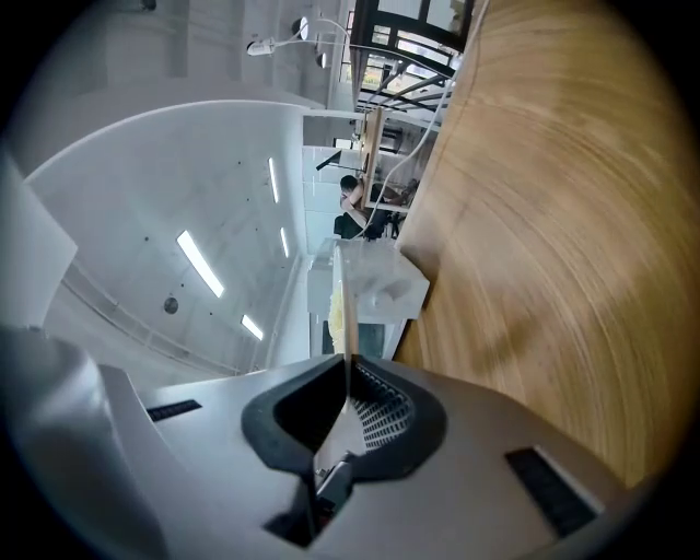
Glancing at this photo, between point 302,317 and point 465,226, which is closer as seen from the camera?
point 465,226

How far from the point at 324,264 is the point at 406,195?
211.5 cm

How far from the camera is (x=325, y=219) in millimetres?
5526

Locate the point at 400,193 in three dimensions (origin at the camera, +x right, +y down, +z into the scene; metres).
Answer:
(0.679, -1.183, 2.105)

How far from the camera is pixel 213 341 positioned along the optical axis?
293.8 centimetres

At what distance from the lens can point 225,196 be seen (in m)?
2.993

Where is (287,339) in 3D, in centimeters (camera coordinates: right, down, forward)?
(-203.1, 192.8, 485.7)

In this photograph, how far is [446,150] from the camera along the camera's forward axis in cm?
26.8

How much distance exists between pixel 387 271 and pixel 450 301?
12.8 cm

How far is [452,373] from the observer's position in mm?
229

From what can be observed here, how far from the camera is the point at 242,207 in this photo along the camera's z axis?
3707 mm

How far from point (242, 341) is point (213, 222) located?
3308 mm

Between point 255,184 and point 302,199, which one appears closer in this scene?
point 255,184

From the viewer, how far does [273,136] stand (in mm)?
3639

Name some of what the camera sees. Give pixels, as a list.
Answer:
- plate (342, 296)

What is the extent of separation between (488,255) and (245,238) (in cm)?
514.5

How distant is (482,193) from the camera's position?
0.192 metres

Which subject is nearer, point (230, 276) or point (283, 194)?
point (230, 276)
